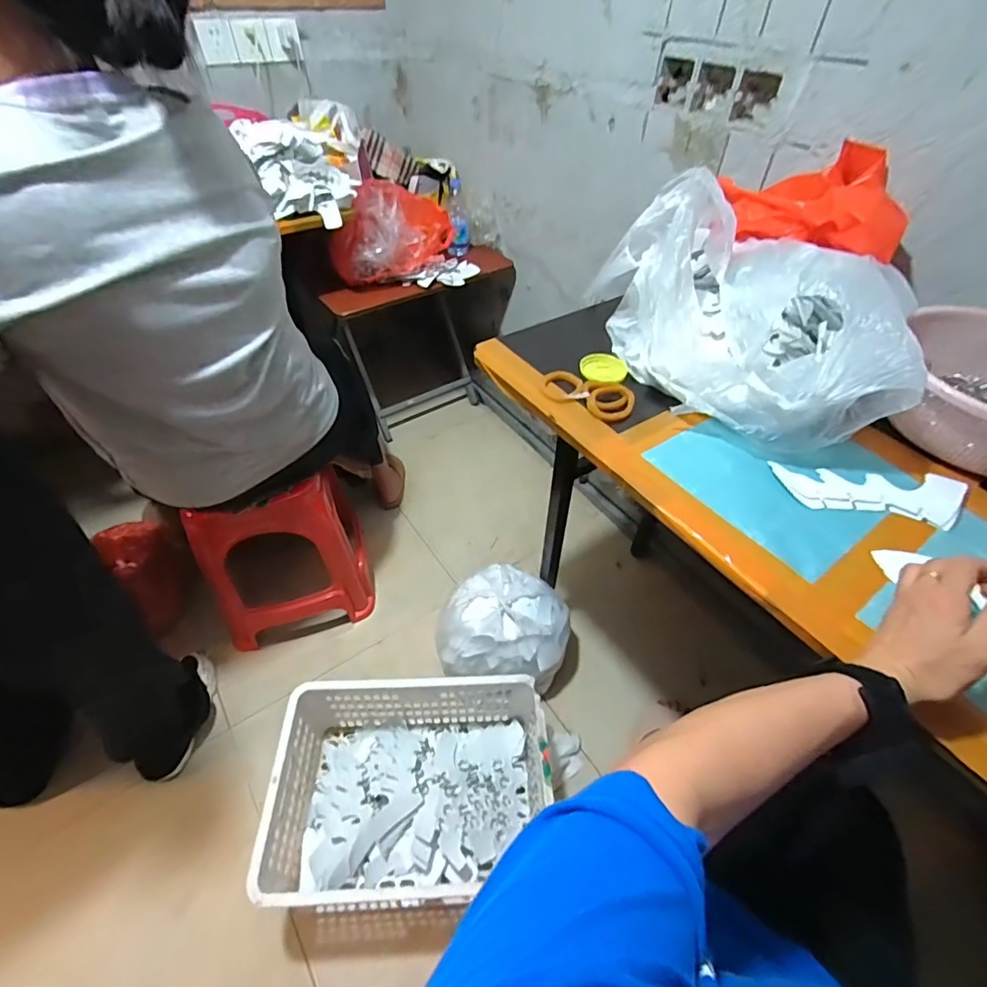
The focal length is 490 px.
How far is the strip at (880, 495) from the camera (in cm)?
55.3
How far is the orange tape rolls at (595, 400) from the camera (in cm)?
68.0
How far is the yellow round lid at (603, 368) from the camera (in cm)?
72.2
